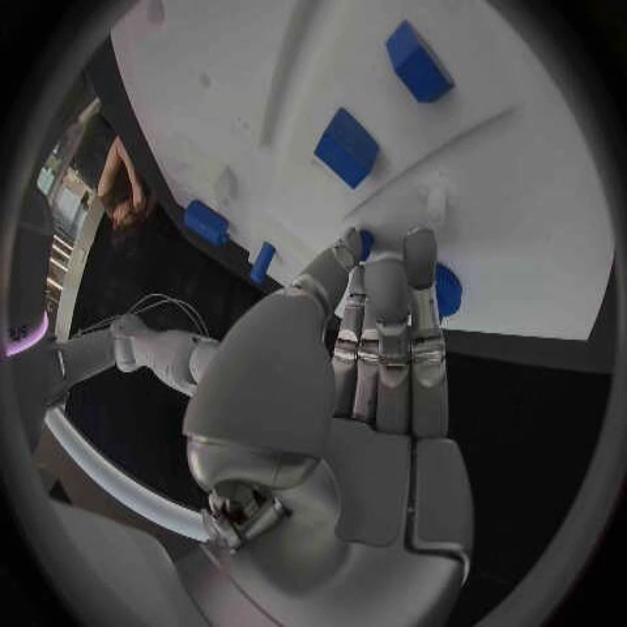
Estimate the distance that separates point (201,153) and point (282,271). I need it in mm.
153 mm
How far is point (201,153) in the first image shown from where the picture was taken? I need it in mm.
110 mm
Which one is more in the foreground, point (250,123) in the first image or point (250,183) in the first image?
point (250,123) in the first image
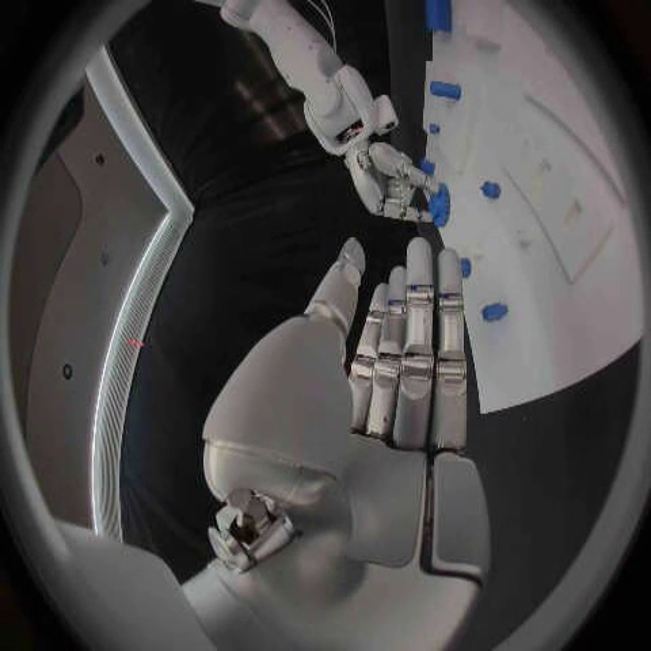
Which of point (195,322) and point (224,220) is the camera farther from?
point (224,220)
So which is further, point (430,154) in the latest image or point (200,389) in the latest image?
point (200,389) in the latest image
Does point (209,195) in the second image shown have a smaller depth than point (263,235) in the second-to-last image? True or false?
false
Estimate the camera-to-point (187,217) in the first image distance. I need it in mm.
186 mm
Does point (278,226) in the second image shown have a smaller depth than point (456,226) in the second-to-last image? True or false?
false
